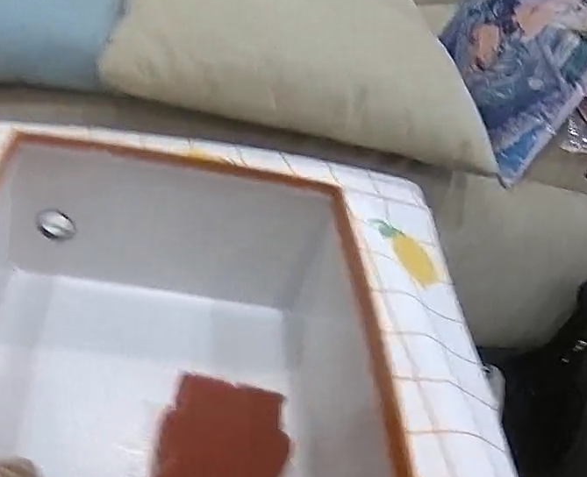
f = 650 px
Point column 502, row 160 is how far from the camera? I'd estimate 33 in.
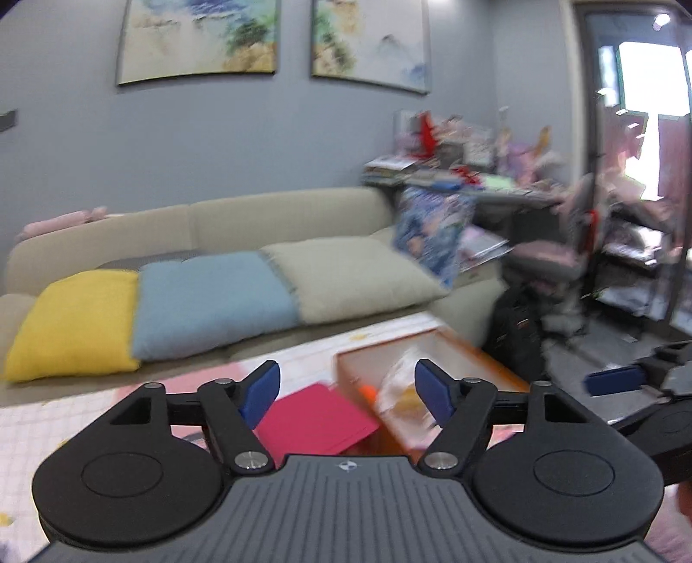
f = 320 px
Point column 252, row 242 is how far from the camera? I'd estimate 51 in.
